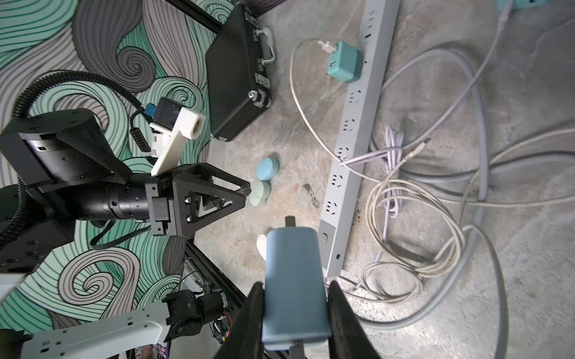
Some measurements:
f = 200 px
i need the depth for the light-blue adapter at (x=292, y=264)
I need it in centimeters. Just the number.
8.9

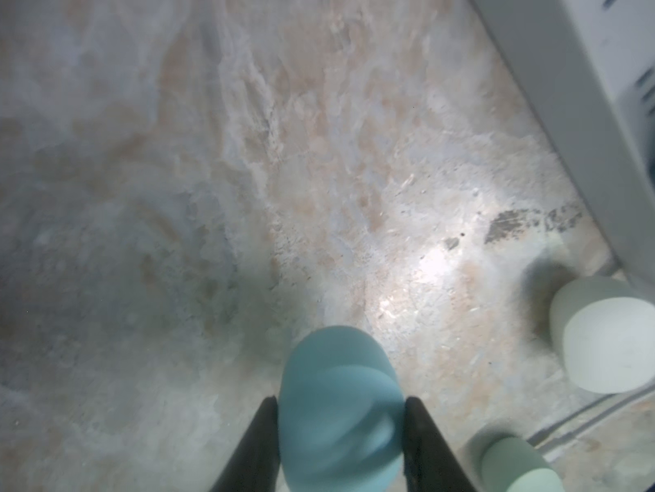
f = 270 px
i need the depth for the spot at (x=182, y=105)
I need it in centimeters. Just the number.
10.8

